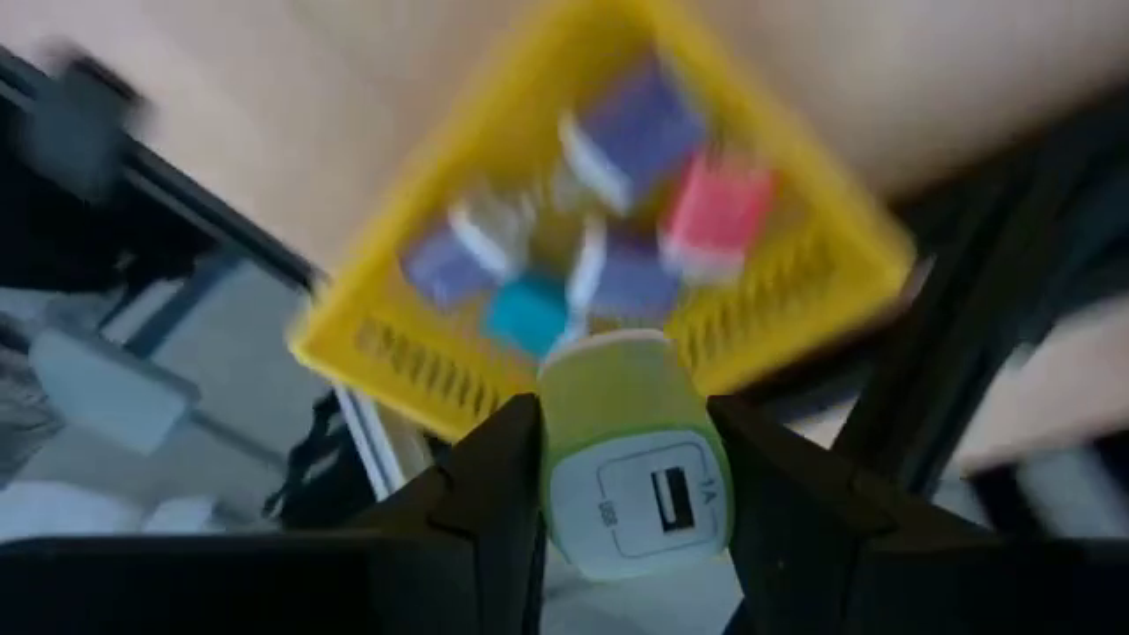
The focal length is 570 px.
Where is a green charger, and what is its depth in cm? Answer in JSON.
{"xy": [621, 448], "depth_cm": 7.9}
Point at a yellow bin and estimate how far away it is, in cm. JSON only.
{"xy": [355, 336], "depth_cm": 19.0}
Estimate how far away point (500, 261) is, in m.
0.17
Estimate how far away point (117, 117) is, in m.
0.19
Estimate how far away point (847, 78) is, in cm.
16.6
